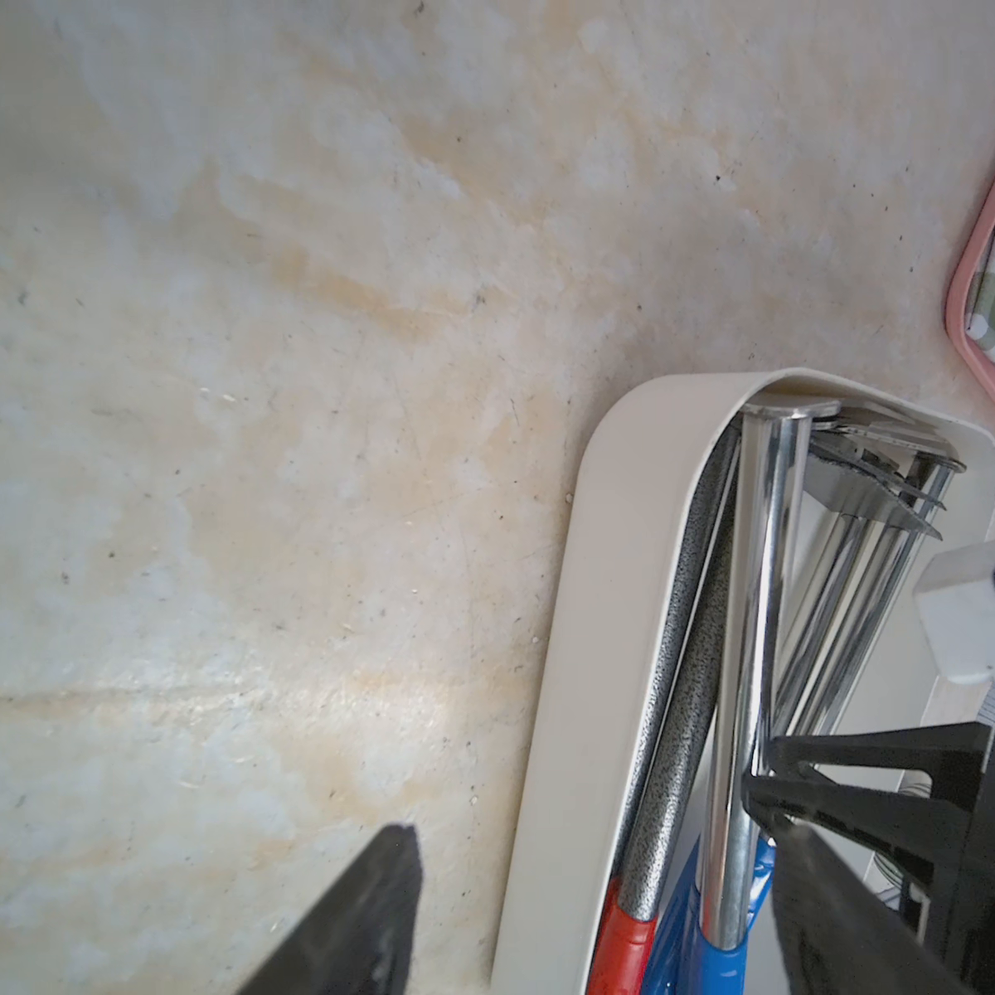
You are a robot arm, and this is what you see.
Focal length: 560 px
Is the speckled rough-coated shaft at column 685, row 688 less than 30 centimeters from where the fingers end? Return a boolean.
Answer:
True
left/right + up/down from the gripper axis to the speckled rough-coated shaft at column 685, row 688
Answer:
Right by 4.3 centimeters, then down by 6.6 centimeters
